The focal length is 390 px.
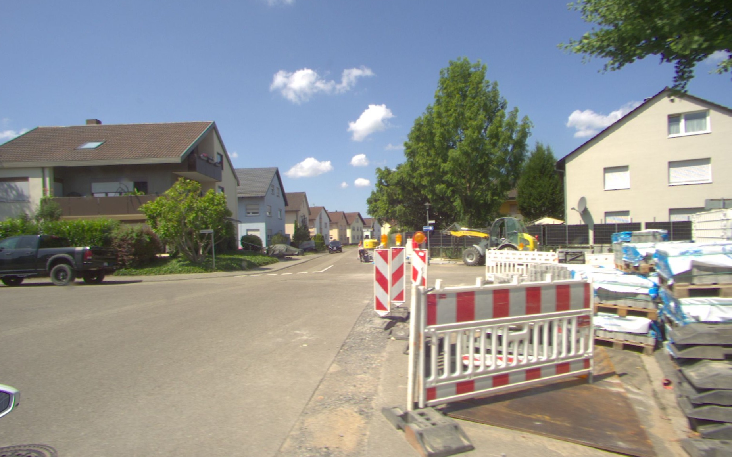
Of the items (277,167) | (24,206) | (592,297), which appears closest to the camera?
(592,297)

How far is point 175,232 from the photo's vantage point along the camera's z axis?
72.5 feet

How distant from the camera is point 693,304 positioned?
3.79 m

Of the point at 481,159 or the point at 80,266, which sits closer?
the point at 80,266

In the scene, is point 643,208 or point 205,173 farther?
point 205,173

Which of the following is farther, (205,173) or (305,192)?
(305,192)

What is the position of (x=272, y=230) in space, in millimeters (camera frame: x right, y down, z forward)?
(-11640, 208, 48576)

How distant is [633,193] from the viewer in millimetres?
24477

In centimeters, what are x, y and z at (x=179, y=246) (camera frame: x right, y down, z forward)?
(-1134, 106, 2361)

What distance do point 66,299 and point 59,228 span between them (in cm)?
1233

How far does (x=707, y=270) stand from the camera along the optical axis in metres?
3.79

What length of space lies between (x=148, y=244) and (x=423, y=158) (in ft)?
60.6

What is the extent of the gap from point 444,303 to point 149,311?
20.9 feet

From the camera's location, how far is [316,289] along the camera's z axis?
11.3m

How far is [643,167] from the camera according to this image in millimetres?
24252

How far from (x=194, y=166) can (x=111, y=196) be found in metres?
5.30

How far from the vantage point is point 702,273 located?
3.79m

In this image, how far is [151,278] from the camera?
18406 millimetres

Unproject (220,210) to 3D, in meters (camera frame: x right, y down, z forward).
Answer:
(-7.96, -0.96, 21.34)

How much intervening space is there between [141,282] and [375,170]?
22.2 meters

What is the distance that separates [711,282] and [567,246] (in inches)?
824

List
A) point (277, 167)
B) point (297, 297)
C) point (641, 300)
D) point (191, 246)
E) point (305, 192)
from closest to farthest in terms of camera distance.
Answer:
point (641, 300), point (297, 297), point (191, 246), point (277, 167), point (305, 192)

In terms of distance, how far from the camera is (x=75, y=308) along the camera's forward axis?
8.79m
